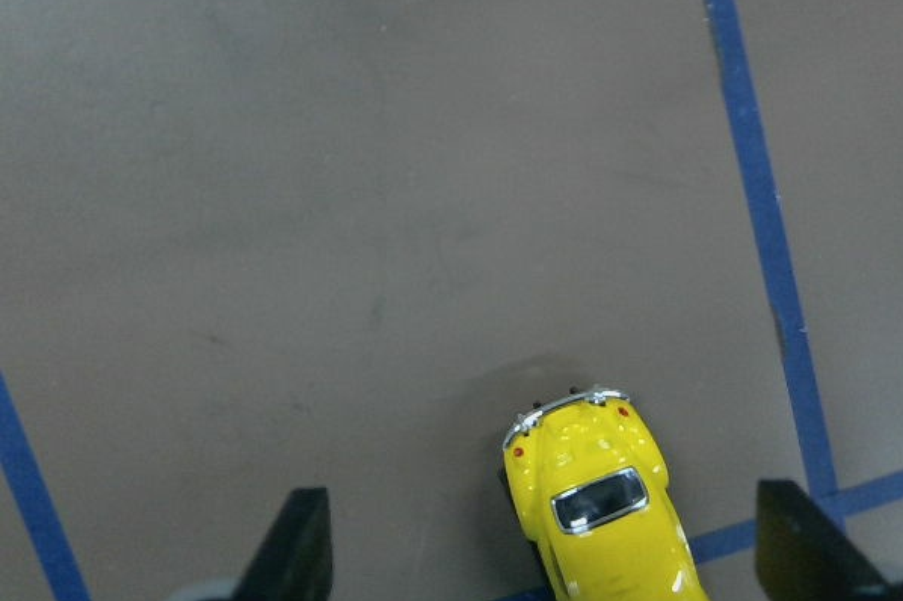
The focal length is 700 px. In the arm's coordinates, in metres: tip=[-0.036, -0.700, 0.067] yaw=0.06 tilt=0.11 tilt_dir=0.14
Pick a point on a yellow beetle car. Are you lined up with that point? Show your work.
Yellow beetle car: pixel (585, 468)
Going straight down, the gripper lands at: (510, 431)
Offset right in the image ~ 0.020 m
Offset up in the image ~ -0.007 m
Image right, in the arm's axes = (cos(yaw), sin(yaw)) = (cos(0.06), sin(0.06)) = (0.998, 0.060)
Image up, in the arm's axes = (-sin(yaw), cos(yaw)) = (-0.060, 0.998)
Move = offset right * image right + offset up * image up = 0.020 * (0.998, 0.060) + (-0.007) * (-0.060, 0.998) = (0.020, -0.006) m
New position = tip + move = (-0.036, -0.700) + (0.020, -0.006) = (-0.016, -0.706) m
Length of the move = sqrt(0.020**2 + (-0.006)**2) = 0.021 m
Lined up (within 0.02 m)? 0.021 >= 0.02, so no
